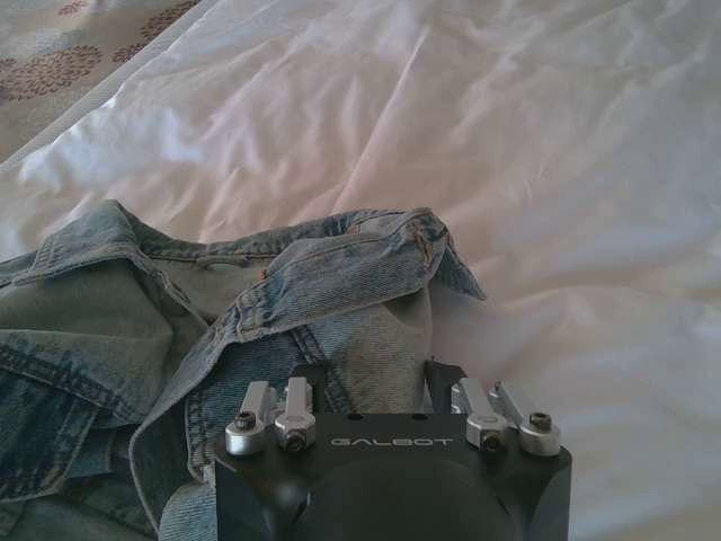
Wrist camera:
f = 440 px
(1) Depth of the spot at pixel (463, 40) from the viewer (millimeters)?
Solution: 577 millimeters.
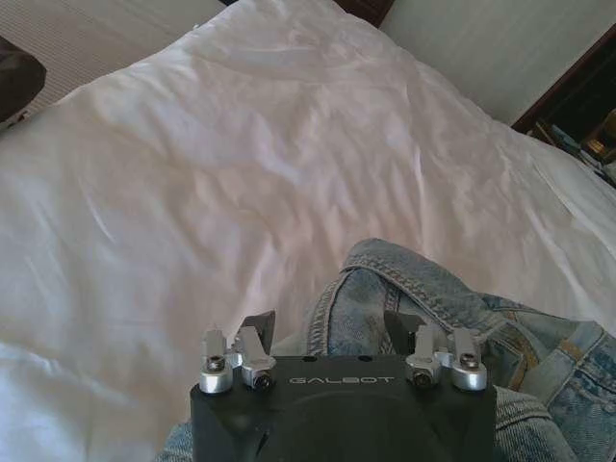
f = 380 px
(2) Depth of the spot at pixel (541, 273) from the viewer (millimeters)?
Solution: 654 millimeters.
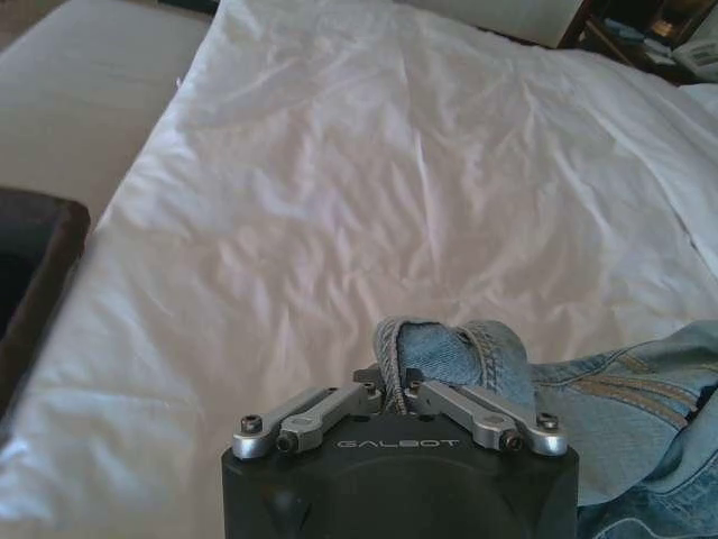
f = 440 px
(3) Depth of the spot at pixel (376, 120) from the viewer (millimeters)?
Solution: 866 millimeters.
